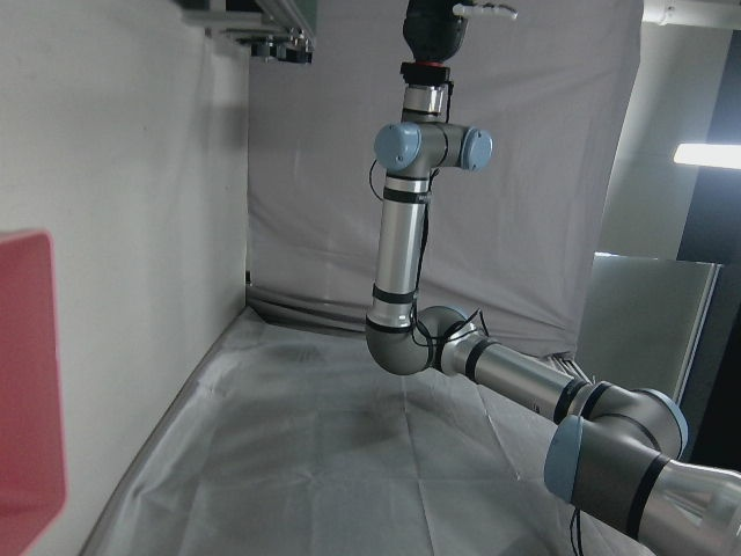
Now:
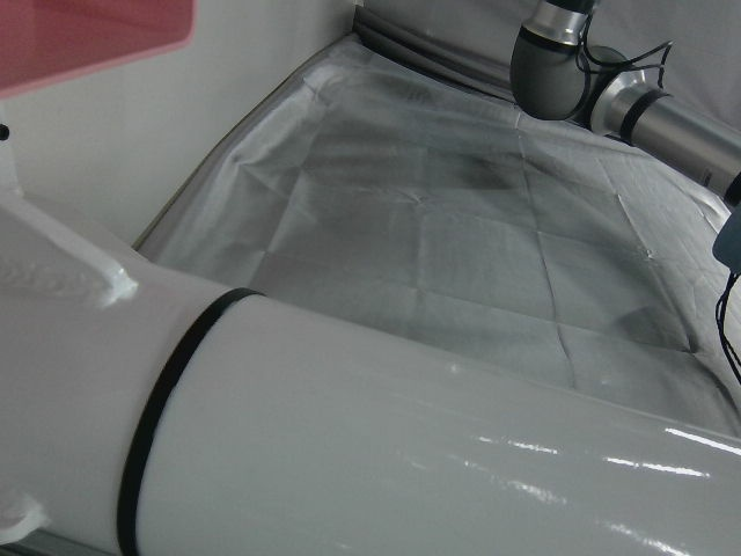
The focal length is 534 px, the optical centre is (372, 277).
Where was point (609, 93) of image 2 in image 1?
[450, 346]
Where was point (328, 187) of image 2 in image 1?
[226, 488]
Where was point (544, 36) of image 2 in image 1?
[384, 324]
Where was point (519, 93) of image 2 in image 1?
[378, 361]
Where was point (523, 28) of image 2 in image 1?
[368, 316]
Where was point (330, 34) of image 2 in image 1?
[223, 323]
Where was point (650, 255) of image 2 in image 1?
[518, 477]
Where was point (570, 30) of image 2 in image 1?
[402, 316]
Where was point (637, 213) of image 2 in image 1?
[506, 431]
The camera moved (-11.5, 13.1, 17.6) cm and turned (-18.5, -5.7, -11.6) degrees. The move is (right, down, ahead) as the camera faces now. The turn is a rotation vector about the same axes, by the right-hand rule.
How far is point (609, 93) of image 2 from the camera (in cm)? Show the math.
Same point in image 1: (450, 346)
Lens distortion: small
Without the rotation = (450, 346) rotated by (18.5, 5.7, 11.6) degrees = (508, 193)
Disparity in x = 508 - 609 = -101 px
Pixels from centre = 508 - 372 = 136 px
Depth = (focal length * move right - pixels from centre * move ahead) / disparity = (534 * (-11.5) - 136 * 17.6) / (-101) = (-6141 - 2393.6) / (-101) = -8534.6 / (-101) = 84.5 cm
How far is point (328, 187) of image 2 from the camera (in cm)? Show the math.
Same point in image 1: (226, 488)
Lens distortion: small
Without the rotation = (226, 488) rotated by (18.5, 5.7, 11.6) degrees = (270, 279)
Disparity in y = 279 - 187 = 92 px
Pixels from centre = 279 - 277 = 2 px
Depth = (focal length * move down - pixels from centre * move ahead) / disparity = (534 * 13.1 - 2 * 17.6) / 92 = (6995.4 - 35.2) / 92 = 6960.2 / 92 = 75.7 cm
